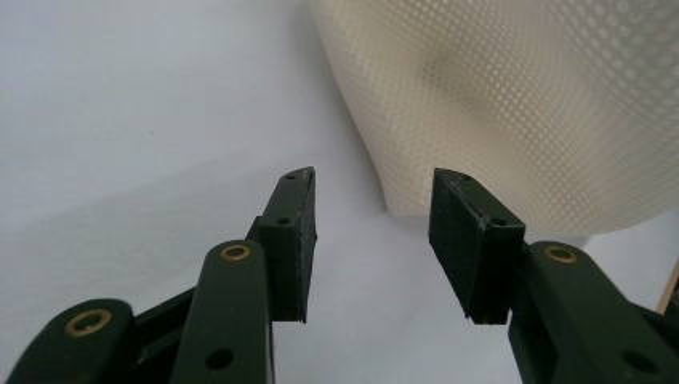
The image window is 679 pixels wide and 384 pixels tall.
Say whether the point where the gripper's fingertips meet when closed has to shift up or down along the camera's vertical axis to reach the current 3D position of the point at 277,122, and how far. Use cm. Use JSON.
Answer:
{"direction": "up", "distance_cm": 4.1}

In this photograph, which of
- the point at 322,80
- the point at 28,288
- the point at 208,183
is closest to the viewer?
the point at 28,288

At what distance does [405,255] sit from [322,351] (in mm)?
68

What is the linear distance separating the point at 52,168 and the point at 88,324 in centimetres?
12.2

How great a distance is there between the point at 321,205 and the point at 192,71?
101 millimetres

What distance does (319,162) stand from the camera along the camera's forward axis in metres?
0.195

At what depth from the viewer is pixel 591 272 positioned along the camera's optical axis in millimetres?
67

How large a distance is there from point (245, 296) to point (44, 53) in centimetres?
18.4

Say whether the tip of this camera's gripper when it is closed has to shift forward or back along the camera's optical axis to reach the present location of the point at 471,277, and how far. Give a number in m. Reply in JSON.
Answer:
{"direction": "back", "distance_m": 0.030}

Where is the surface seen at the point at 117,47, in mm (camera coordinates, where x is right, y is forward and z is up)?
(-115, 179, 75)

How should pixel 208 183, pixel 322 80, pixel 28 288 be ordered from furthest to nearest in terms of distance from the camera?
pixel 322 80 → pixel 208 183 → pixel 28 288

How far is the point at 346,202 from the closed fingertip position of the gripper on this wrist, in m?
0.081

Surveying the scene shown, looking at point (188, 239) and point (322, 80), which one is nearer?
point (188, 239)

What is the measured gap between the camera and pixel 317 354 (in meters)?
0.157

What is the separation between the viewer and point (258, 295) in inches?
2.47

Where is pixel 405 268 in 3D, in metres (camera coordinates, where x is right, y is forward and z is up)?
(0.036, 0.190, -0.041)

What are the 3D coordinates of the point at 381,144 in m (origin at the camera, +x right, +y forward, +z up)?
(0.024, 0.195, 0.027)

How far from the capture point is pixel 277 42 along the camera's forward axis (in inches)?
8.52

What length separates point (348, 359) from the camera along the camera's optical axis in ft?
0.528

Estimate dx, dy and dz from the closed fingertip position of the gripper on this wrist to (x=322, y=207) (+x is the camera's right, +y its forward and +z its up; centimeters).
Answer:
(-1.9, 7.4, -0.6)

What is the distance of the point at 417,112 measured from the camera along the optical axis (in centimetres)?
20.2

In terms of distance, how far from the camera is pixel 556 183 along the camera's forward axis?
0.196 metres

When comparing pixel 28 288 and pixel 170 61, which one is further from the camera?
pixel 170 61

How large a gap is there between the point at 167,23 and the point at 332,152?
0.118m

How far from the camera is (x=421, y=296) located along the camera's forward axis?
0.612 ft

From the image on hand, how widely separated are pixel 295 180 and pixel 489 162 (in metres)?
0.147
